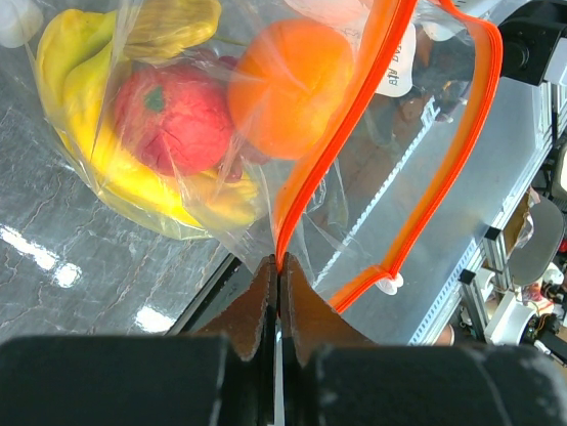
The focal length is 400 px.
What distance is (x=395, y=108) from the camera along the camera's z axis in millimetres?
496

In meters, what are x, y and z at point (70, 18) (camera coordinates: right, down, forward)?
(-0.115, -0.105, 0.214)

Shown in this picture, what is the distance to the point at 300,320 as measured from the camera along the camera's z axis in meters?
0.088

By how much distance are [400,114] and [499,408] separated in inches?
20.27

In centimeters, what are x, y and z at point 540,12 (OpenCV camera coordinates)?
(27.0, -21.0, 41.5)

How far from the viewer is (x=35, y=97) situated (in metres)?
0.248

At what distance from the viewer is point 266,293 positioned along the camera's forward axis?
10.6cm

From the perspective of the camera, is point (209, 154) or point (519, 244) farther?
point (519, 244)

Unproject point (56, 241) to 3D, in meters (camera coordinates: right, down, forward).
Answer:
(-0.161, 0.020, 0.282)

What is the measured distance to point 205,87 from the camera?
20.9 centimetres

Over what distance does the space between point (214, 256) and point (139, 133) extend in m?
0.191

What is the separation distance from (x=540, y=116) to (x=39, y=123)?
3.081ft

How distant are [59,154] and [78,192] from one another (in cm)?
2.9

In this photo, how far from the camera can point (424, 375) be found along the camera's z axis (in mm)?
32

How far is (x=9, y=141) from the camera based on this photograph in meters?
0.247

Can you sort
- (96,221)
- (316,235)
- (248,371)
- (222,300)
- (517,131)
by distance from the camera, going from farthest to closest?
(517,131), (316,235), (222,300), (96,221), (248,371)

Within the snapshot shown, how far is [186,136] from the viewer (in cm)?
21.0

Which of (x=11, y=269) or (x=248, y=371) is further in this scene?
(x=11, y=269)

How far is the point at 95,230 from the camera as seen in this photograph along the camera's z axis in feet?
0.980

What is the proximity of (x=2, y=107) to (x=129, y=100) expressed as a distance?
3.69 inches

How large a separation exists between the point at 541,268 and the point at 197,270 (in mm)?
1337

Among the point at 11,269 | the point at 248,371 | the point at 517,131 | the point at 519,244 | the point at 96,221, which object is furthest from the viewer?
the point at 519,244

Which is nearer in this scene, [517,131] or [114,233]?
[114,233]
